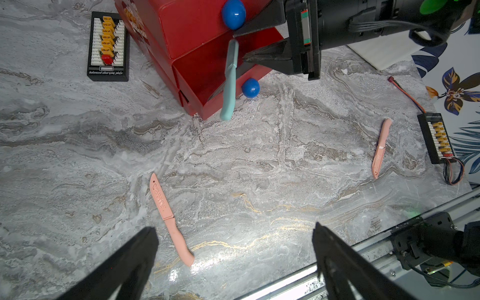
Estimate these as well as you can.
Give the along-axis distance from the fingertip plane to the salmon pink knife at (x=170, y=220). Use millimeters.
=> 156
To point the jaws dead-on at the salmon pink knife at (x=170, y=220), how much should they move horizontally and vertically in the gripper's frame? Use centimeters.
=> 12.3 to the left, 17.7 down
